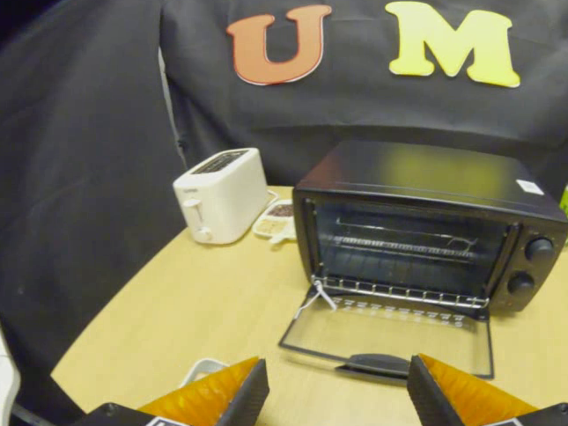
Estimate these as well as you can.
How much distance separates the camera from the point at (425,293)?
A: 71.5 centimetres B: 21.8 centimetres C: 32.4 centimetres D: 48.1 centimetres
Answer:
C
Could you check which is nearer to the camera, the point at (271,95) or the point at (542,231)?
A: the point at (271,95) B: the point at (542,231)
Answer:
B
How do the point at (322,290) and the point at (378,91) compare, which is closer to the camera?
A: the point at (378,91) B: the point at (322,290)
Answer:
B
